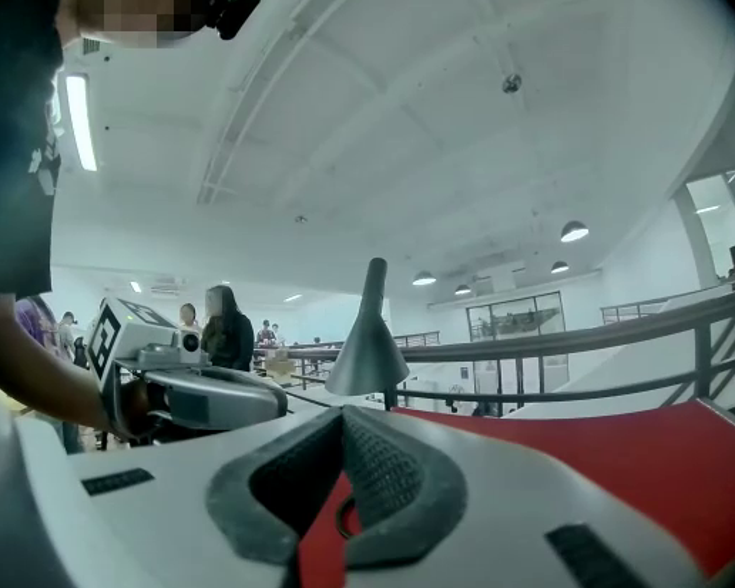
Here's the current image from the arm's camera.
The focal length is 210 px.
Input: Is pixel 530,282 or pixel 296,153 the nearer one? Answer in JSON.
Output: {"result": "pixel 296,153"}
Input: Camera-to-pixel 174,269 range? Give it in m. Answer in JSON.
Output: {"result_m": 2.92}
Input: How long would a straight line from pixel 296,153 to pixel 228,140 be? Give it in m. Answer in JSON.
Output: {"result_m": 0.98}
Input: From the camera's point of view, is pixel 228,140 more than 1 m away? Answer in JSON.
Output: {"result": true}
